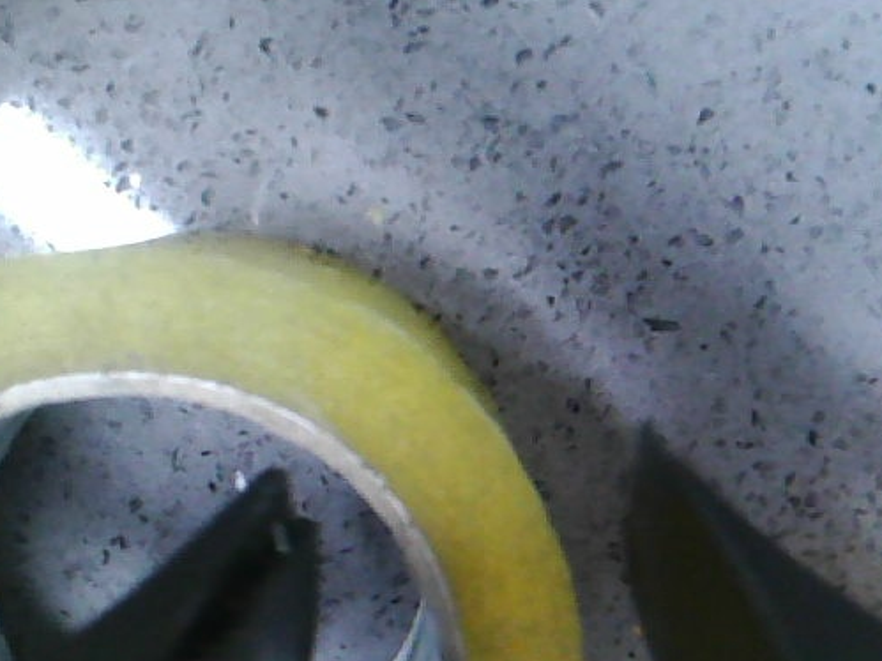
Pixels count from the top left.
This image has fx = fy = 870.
**Question:** What is the tape located at <266, 331>'s position relative to the fingertips, in the tool frame?
(A) 25 mm to the left; 30 mm down; 4 mm back
(B) 25 mm to the right; 30 mm up; 4 mm back
(C) 25 mm to the right; 30 mm down; 4 mm back
(D) 25 mm to the left; 30 mm up; 4 mm back
**Answer:** D

